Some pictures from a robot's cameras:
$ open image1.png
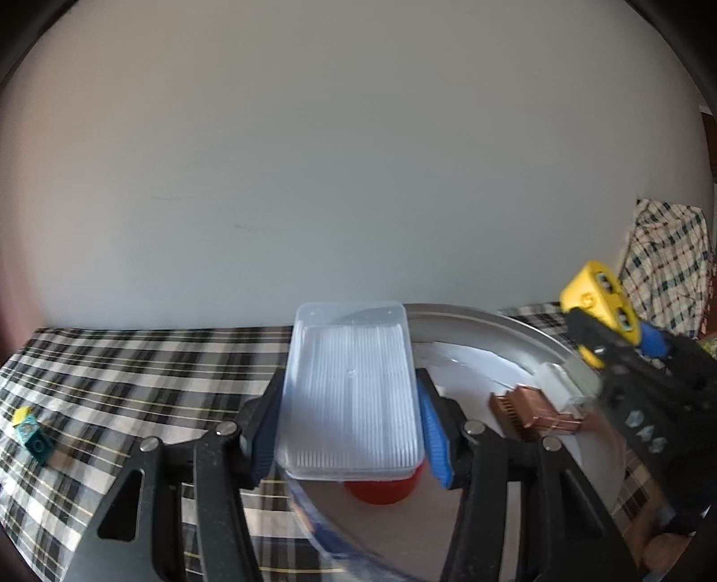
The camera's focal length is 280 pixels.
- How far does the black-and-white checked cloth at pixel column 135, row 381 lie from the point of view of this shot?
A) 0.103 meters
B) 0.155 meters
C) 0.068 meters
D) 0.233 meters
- D)
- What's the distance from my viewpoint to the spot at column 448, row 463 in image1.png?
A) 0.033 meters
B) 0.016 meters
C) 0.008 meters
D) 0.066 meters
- D)
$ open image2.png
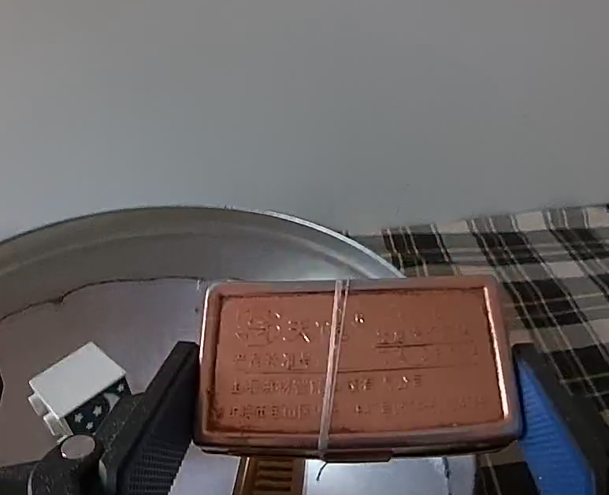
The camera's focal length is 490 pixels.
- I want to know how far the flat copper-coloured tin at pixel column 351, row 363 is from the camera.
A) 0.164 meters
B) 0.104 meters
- B)
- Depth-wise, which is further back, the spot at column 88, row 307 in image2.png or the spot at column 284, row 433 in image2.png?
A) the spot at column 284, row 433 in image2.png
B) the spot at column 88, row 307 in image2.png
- B)
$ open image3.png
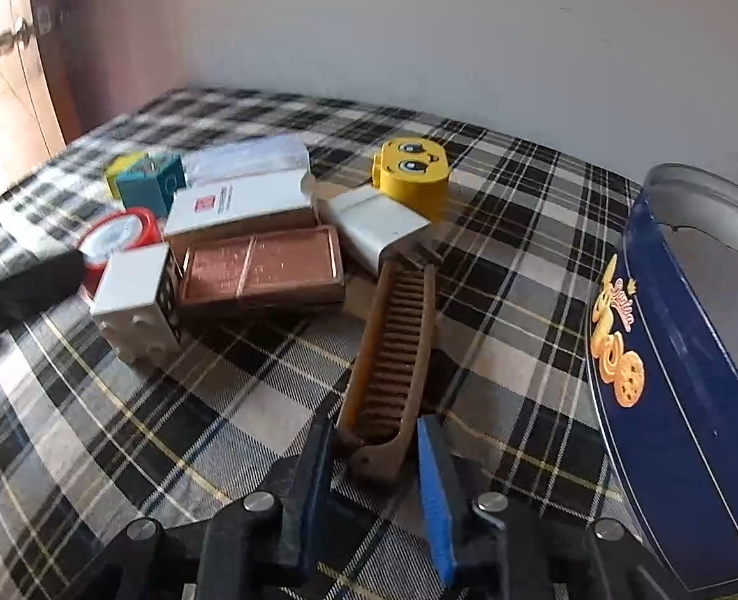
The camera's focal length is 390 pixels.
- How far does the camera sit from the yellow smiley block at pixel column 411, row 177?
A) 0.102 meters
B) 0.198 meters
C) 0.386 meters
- B)
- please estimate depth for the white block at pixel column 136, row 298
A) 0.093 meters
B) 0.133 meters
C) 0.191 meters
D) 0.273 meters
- B)
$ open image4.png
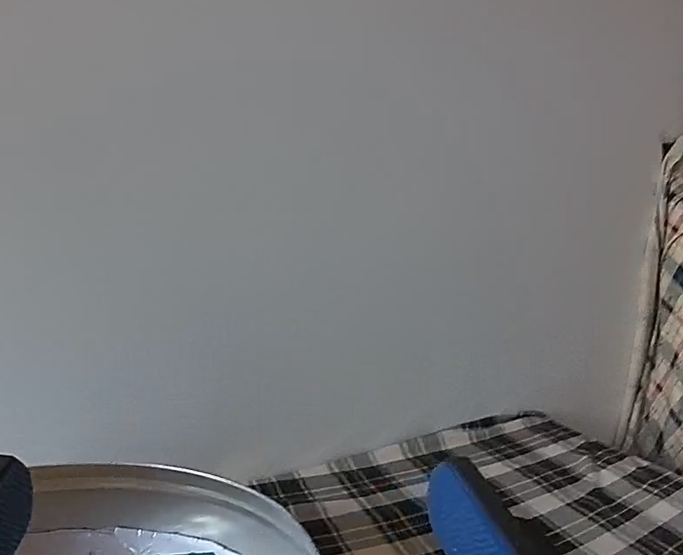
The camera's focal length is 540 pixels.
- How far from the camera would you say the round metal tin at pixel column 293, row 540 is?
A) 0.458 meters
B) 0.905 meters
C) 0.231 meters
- C)
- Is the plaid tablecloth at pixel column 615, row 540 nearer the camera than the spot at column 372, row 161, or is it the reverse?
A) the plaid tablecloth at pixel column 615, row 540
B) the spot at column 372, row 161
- A)
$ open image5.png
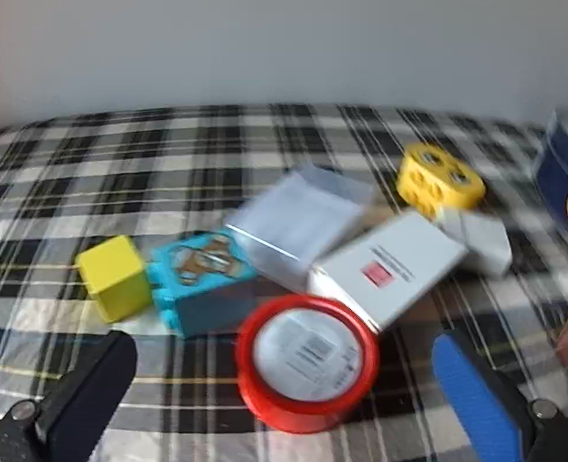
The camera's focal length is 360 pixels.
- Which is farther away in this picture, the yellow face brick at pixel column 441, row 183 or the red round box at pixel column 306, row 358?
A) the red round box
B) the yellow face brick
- B)
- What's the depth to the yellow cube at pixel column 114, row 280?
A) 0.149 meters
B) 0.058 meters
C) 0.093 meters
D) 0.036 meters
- A)
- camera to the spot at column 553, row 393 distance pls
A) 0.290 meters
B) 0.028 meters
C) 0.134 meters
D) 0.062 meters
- C)
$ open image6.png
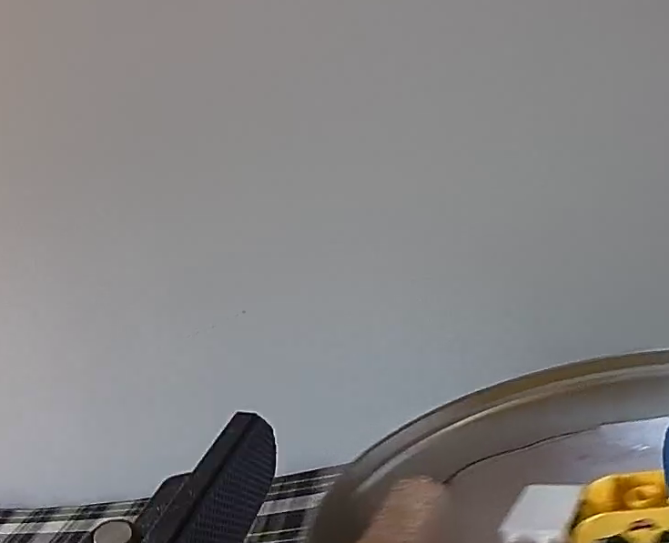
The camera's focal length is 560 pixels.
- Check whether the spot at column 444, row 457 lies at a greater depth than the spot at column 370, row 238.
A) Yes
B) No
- B)
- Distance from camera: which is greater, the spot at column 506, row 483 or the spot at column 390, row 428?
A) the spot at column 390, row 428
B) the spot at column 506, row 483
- A)
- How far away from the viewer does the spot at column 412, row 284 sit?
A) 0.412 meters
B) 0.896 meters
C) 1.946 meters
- A)
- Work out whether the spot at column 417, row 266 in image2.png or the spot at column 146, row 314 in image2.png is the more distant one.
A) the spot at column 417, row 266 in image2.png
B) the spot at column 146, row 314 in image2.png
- A)
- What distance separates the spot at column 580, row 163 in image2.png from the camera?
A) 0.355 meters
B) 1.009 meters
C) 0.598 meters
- A)
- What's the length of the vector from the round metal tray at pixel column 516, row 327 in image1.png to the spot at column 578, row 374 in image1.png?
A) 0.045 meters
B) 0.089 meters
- B)
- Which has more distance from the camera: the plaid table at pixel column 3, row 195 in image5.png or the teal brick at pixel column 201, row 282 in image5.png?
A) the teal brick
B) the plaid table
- B)
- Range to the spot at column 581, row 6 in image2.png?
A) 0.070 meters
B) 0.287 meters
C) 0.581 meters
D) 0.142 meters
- B)
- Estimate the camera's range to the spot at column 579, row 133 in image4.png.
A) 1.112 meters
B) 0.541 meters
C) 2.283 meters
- B)
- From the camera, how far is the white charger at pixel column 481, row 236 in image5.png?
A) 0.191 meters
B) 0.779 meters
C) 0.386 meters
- A)
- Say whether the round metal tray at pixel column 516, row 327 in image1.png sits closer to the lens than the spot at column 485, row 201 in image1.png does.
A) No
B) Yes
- B)
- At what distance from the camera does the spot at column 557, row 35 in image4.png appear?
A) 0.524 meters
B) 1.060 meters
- A)
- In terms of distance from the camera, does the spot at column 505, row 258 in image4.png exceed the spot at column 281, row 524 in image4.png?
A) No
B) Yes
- B)
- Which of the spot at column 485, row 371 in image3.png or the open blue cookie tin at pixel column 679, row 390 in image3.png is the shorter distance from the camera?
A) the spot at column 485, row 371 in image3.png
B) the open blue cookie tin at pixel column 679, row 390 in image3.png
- B)
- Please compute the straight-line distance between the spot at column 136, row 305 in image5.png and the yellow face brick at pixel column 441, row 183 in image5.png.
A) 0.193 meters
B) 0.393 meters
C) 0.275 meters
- A)
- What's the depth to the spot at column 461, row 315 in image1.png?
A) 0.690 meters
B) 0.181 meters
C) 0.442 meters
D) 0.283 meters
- D)
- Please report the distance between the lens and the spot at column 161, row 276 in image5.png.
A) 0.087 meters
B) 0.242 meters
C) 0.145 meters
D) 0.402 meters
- C)
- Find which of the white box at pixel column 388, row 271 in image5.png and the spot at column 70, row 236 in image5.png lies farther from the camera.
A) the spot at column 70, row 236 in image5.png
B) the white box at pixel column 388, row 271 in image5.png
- A)
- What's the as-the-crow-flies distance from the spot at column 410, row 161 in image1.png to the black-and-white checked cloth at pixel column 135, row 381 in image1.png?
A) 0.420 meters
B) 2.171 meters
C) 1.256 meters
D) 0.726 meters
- A)
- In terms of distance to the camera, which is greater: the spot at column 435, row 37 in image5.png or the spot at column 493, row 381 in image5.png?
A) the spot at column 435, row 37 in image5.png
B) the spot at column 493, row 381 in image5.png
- A)
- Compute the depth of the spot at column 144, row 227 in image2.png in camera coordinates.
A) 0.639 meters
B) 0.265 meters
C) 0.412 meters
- B)
